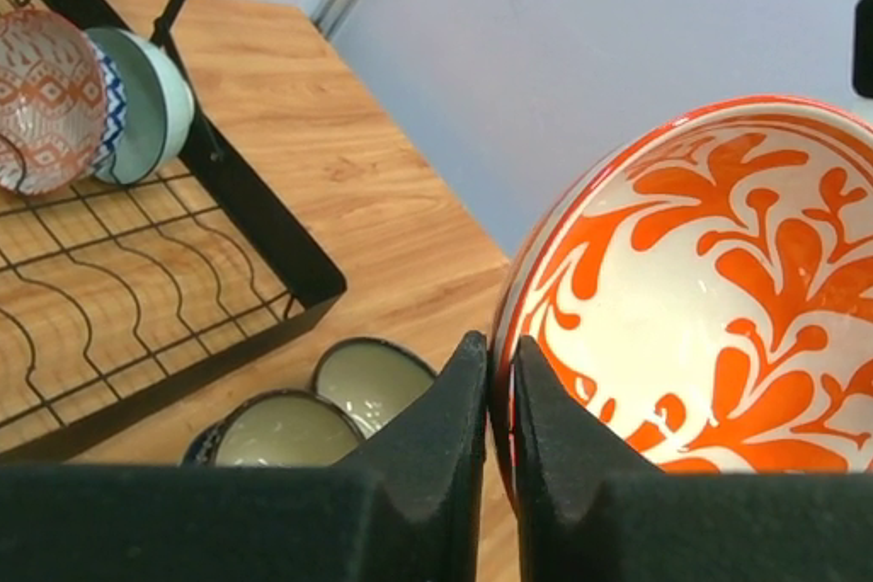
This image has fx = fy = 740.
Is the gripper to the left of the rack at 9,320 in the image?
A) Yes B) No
B)

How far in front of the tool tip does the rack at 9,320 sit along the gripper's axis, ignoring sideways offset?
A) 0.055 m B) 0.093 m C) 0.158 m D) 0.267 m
C)

